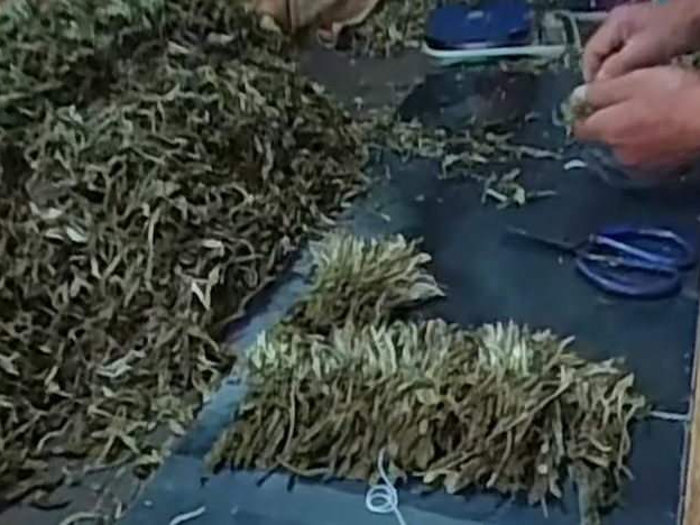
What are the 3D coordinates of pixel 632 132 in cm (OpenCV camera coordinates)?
(24.5, -11.2, 76.0)

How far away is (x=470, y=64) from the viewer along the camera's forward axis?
1.135 m

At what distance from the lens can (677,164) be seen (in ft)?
2.540

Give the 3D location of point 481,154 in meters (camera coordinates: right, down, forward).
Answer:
(0.132, -0.108, 0.875)

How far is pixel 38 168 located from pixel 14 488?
0.239 meters

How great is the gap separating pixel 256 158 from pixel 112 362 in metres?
0.233

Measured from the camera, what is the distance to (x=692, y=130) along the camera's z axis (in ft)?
2.406

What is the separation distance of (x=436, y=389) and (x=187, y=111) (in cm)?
36.8

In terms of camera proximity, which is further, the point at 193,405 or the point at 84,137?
the point at 84,137

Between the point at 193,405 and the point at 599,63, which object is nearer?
the point at 193,405

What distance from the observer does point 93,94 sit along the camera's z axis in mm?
759

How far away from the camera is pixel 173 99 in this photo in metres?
0.777

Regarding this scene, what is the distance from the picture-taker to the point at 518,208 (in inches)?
30.87

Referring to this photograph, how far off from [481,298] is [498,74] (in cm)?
49.0

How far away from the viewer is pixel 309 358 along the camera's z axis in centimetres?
61.4

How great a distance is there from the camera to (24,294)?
646 mm

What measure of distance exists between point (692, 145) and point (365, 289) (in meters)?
0.316

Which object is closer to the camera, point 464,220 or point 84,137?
point 84,137

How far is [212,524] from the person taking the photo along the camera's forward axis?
20.36 inches

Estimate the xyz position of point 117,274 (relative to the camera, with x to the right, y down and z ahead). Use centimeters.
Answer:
(-17.3, 0.9, 64.7)

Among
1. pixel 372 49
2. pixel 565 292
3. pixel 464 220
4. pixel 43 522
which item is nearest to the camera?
pixel 43 522

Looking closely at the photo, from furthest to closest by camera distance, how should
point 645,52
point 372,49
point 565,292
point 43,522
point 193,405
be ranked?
1. point 372,49
2. point 645,52
3. point 565,292
4. point 193,405
5. point 43,522

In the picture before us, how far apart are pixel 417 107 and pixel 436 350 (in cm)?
47.6
